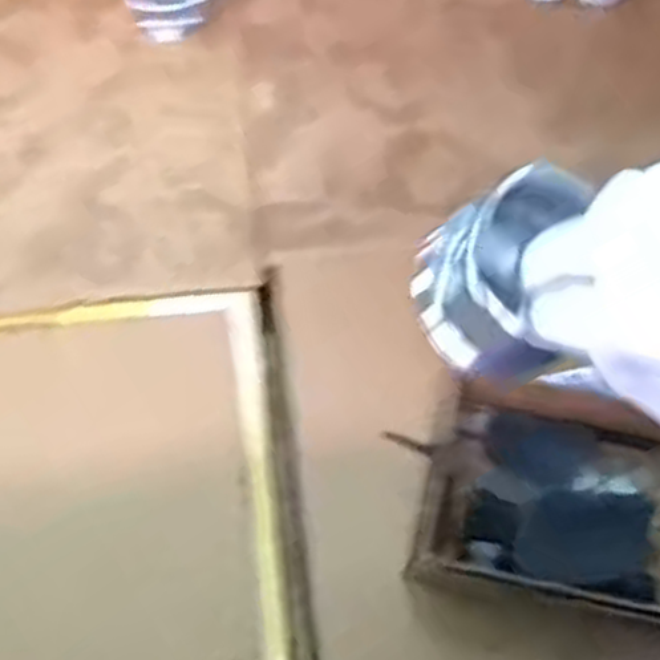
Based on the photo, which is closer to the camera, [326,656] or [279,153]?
[326,656]

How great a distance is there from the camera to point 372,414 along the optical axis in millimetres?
845

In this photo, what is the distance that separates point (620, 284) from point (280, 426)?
1.586ft

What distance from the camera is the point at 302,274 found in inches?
34.03

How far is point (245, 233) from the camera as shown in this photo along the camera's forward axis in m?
0.87

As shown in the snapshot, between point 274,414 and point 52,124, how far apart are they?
0.33 m

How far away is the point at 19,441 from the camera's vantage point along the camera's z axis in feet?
2.68

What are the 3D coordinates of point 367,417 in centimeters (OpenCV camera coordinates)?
(2.9, 7.1, 84.5)

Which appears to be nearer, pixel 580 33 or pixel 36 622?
pixel 36 622

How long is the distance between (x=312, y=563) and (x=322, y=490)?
0.06 metres

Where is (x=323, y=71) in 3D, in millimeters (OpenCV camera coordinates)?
(-6, -226, 910)

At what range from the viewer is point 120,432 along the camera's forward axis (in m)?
0.84

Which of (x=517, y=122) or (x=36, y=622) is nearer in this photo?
(x=36, y=622)

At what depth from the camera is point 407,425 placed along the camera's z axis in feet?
2.78

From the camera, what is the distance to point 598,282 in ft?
1.28

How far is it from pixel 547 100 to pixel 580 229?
0.52 metres

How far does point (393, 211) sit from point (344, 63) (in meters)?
0.15

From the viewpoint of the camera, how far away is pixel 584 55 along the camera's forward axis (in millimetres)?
894

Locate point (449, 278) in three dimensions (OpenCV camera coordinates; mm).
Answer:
(48, -21, 426)

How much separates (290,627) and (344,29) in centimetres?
51.3

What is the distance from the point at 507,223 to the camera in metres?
0.44
